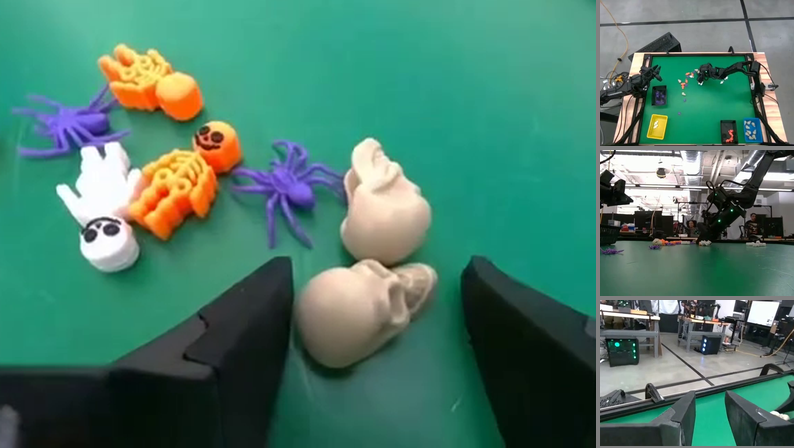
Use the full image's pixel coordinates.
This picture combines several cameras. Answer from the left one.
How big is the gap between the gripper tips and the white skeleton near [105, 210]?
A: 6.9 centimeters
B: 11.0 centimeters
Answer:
A
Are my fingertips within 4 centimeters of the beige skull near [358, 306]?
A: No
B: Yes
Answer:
B
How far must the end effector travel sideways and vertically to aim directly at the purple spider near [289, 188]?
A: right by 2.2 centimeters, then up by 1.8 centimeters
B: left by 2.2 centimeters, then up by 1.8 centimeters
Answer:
B
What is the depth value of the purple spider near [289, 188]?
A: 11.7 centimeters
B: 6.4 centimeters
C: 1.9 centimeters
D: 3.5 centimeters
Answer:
A
